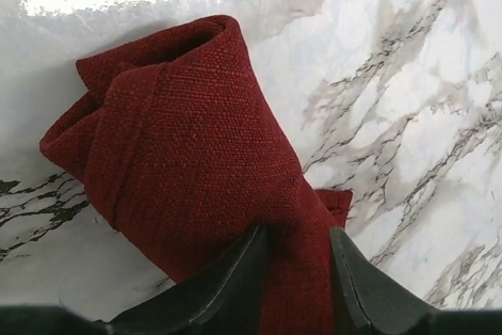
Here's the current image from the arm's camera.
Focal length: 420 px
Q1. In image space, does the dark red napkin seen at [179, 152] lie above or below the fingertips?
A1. above

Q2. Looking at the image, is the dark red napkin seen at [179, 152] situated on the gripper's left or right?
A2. left

